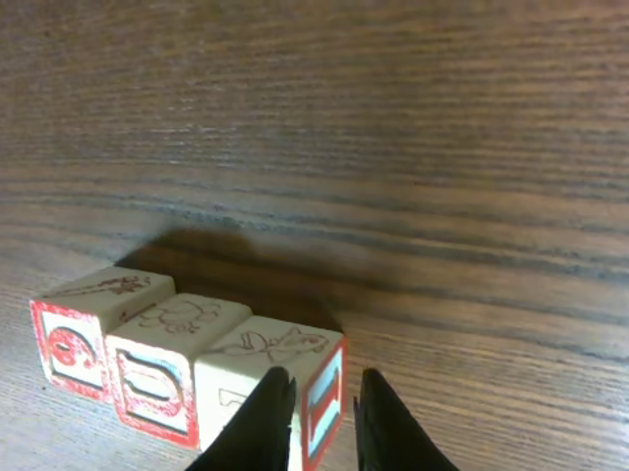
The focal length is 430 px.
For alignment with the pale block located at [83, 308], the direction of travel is left.
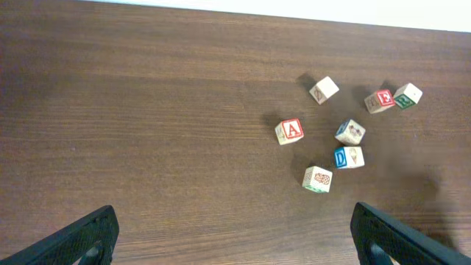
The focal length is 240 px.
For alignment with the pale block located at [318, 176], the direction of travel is right.
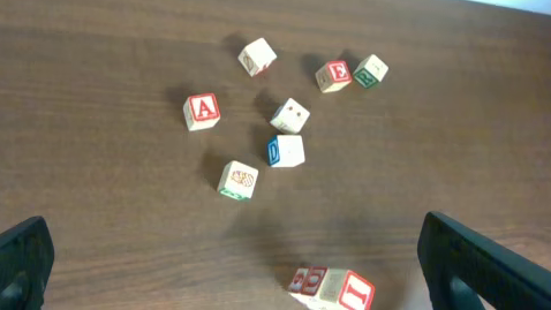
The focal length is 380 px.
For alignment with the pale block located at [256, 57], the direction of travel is right.
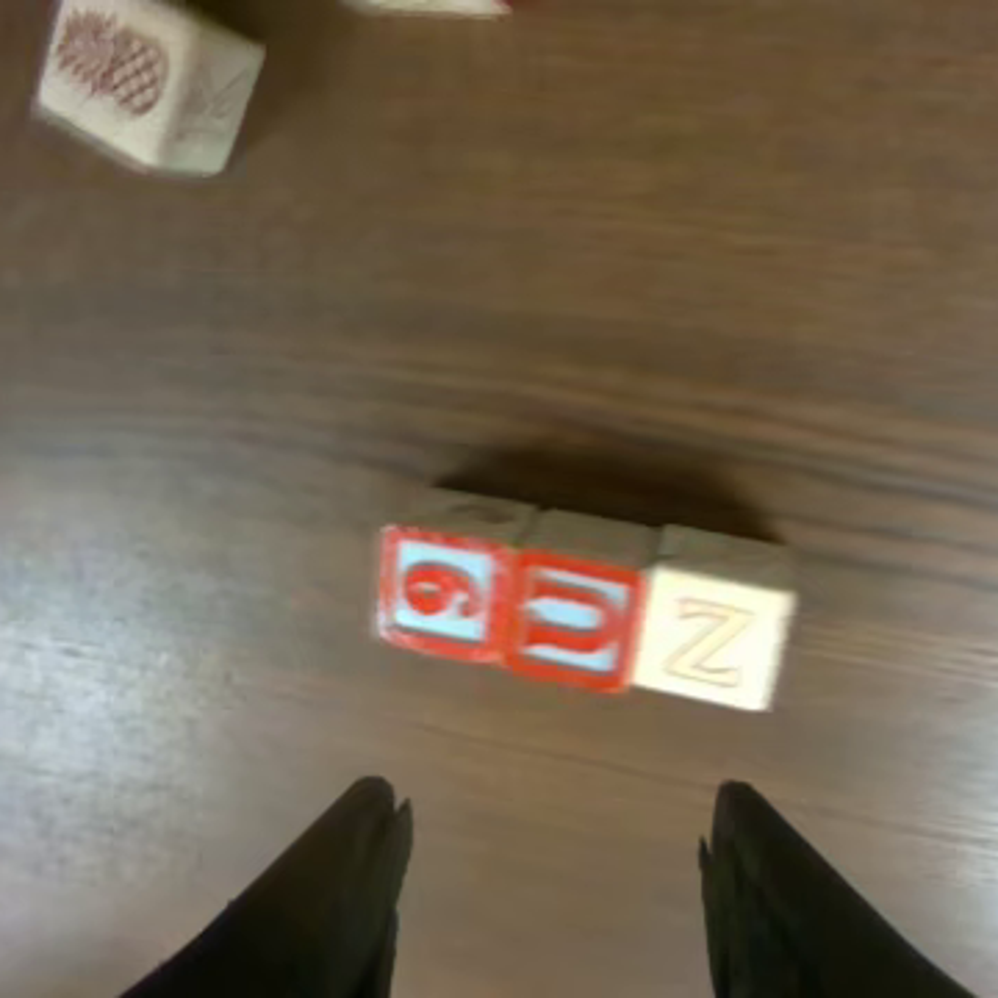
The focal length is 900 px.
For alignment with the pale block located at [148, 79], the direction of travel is left.
